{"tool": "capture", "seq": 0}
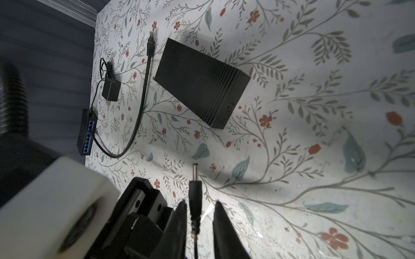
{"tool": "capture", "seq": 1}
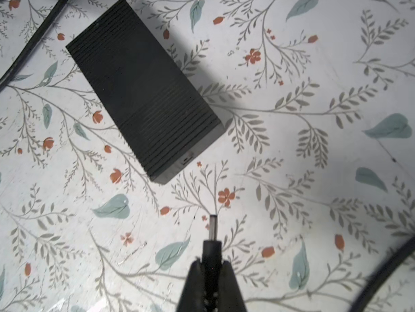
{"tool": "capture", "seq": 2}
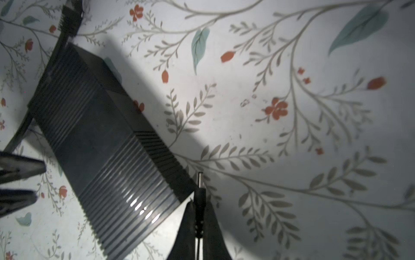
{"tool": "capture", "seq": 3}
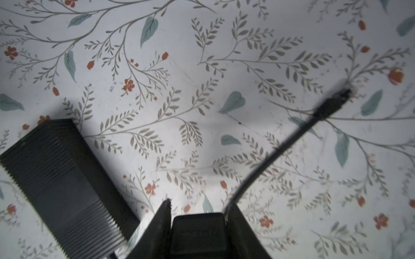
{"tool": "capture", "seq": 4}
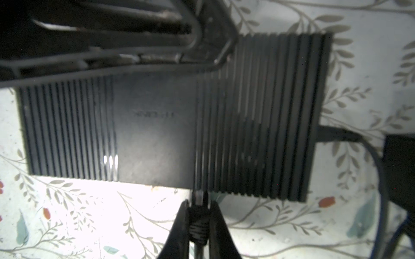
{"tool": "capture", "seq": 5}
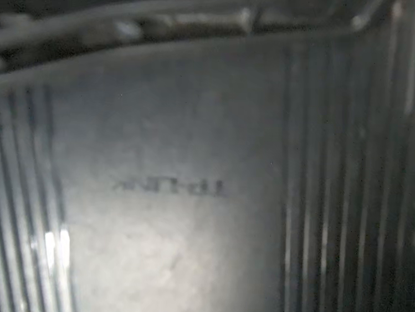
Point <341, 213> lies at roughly 62 millimeters from the camera.
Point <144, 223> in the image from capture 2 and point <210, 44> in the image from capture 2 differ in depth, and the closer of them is point <144, 223> in the image from capture 2.
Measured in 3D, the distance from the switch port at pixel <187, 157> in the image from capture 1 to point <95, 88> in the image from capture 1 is 93 millimeters.
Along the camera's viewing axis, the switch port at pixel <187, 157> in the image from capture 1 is 174 millimeters out.
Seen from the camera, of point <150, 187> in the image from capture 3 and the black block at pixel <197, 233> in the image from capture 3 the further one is point <150, 187> in the image from capture 3.
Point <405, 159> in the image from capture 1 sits 162 millimeters from the camera.
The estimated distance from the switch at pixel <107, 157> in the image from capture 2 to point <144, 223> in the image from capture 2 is 46 millimeters.
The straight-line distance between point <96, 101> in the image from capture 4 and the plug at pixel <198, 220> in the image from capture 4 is 78 millimeters.
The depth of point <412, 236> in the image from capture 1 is 156 millimeters.
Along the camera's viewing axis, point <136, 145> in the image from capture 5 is 70 millimeters out.
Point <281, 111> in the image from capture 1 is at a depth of 183 millimeters.
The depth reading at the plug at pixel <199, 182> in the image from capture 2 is 93 millimeters.
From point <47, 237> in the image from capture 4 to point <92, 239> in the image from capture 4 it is 41 millimeters.
